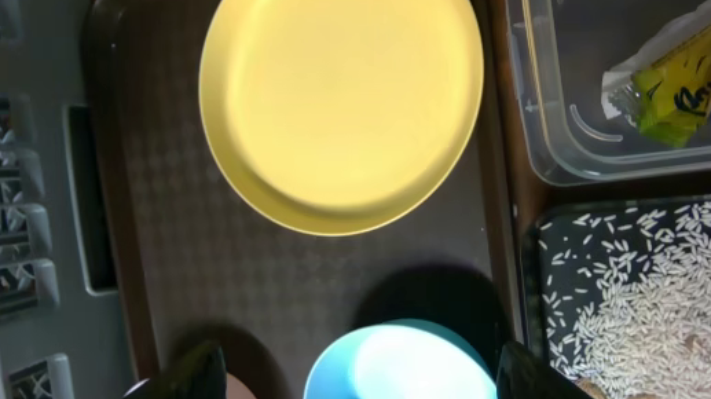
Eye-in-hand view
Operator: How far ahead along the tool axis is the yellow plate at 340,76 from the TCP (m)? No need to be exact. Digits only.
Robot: 0.22
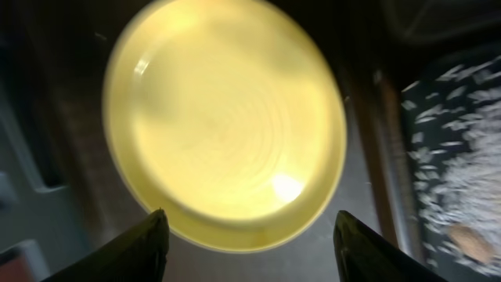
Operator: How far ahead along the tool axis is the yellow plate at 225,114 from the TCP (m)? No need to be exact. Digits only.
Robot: 0.11
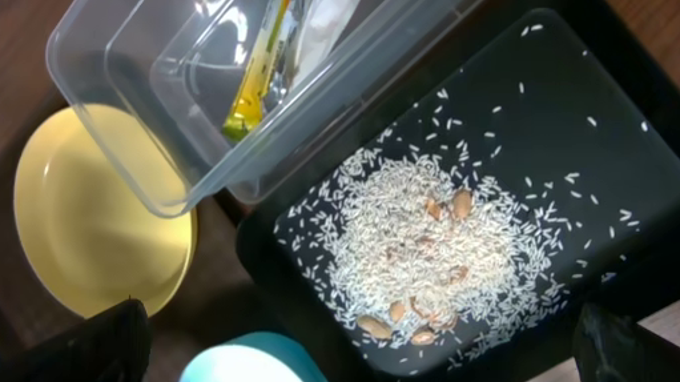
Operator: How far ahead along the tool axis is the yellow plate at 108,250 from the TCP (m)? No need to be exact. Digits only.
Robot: 0.25
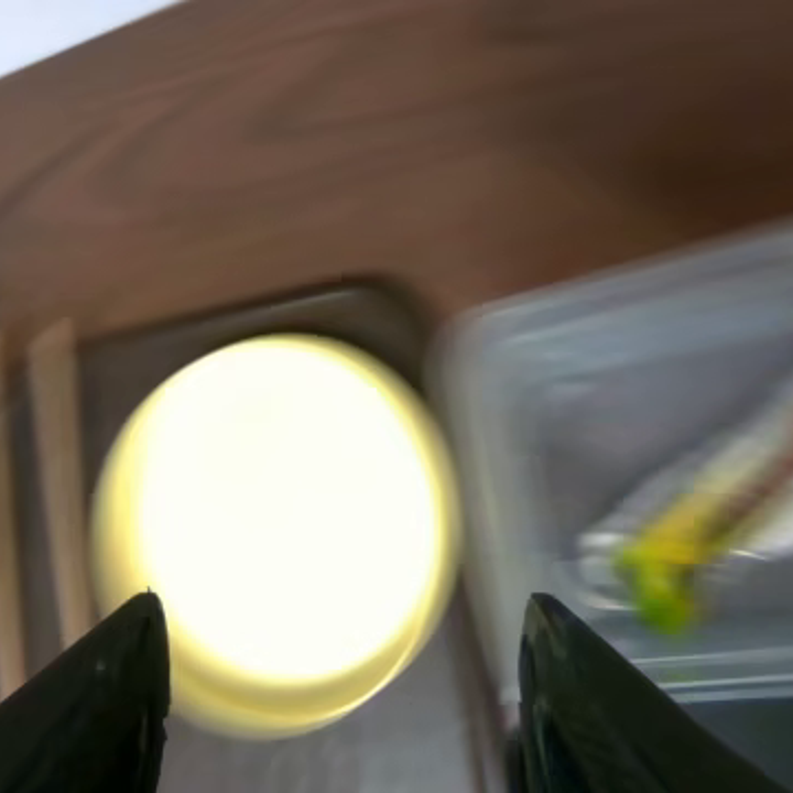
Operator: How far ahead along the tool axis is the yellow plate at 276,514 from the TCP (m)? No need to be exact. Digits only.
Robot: 0.23
